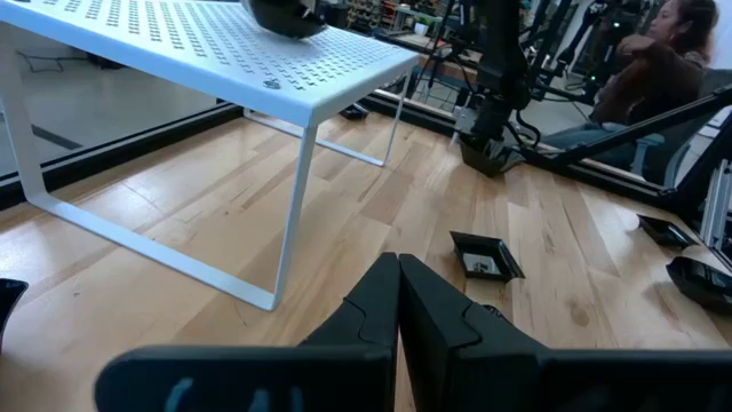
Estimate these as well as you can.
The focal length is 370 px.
> How far is the square black mini plate at (486, 259) displaced sideways from the gripper fingers (m)?
right: 0.107 m
> Tell me how much farther the gripper must advance to line up with the square black mini plate at (486, 259). I need it in m.
0.234 m
